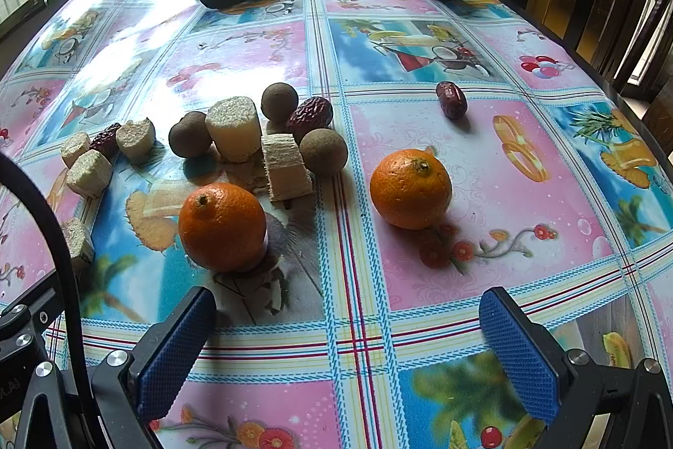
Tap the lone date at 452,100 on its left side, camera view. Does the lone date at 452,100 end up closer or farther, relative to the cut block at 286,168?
Farther
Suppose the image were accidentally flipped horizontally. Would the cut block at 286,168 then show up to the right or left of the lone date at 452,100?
Right
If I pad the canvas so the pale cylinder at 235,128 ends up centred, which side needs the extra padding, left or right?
Left
